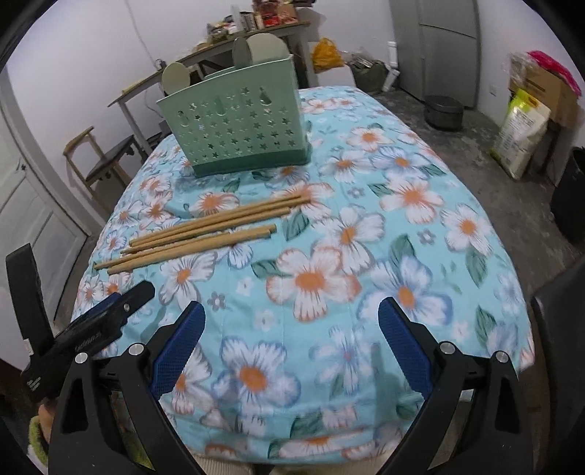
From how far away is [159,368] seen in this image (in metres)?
0.062

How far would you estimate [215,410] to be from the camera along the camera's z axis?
123 millimetres

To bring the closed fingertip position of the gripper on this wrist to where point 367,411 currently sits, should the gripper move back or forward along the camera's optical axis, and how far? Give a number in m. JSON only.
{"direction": "back", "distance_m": 0.022}

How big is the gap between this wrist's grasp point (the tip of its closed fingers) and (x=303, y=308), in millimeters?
37

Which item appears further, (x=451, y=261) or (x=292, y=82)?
(x=292, y=82)

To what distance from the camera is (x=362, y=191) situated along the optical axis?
0.736ft

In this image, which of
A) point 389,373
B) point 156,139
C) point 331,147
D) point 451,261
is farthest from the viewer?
point 156,139

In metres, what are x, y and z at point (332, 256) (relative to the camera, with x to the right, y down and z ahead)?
(0.035, 0.013, 0.185)

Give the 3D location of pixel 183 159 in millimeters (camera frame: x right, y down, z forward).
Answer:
(-189, -145, 350)

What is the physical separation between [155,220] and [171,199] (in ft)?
0.122

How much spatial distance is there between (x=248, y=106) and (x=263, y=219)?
136mm

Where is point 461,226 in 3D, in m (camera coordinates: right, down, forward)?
(0.165, -0.014, 0.170)

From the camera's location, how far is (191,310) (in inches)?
3.92

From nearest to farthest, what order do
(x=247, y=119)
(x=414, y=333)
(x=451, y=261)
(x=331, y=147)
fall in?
(x=414, y=333)
(x=451, y=261)
(x=247, y=119)
(x=331, y=147)

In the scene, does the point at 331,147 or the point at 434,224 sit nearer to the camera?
the point at 434,224

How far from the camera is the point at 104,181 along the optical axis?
1.253m

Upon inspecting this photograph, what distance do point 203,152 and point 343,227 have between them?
22.4 cm

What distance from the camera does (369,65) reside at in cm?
139.7

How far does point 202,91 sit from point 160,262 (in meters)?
0.205

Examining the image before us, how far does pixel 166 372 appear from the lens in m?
0.066

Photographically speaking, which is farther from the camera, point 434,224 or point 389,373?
point 434,224

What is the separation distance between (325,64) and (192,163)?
1735 mm

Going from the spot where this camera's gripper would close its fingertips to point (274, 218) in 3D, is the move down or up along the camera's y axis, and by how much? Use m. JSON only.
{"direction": "up", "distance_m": 0.060}

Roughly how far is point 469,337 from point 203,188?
33.7 cm

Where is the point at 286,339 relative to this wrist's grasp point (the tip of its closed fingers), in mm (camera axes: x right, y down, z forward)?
(-4, 33, 21)

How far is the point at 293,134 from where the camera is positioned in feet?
0.830

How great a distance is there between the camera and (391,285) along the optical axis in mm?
158
